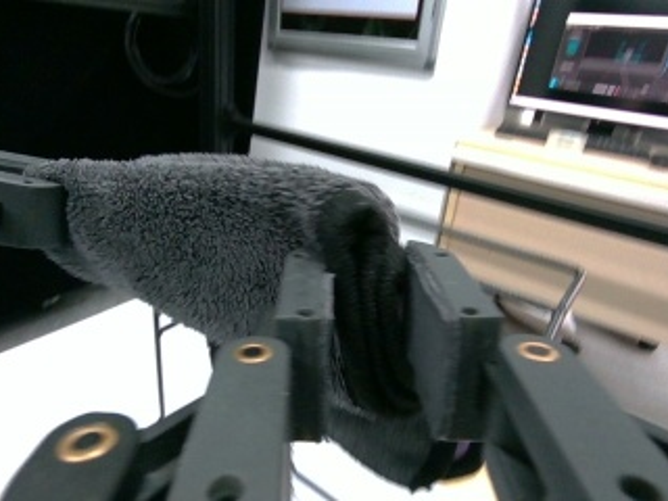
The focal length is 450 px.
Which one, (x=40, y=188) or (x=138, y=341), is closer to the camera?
(x=40, y=188)

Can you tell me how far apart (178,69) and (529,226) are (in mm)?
1195

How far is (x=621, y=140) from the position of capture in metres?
1.44

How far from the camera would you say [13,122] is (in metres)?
1.14

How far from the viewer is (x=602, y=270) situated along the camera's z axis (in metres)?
1.22

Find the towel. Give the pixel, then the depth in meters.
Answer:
[230,245], 0.119 meters

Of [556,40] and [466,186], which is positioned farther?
[556,40]

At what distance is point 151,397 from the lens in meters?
0.46

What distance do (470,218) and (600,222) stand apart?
21.01 inches

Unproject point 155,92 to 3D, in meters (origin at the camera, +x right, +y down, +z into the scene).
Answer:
(-0.570, -0.504, 1.432)

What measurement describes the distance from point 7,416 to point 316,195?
1.555 feet

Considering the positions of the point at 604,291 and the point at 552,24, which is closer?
the point at 604,291

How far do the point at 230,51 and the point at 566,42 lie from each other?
41.89 inches

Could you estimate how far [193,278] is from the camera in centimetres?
13.2

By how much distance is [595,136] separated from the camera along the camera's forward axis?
4.704ft

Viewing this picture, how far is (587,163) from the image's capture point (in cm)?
119.1

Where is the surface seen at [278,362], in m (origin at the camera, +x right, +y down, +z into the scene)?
(-0.008, 0.016, 0.066)

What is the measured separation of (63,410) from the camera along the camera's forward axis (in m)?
0.43
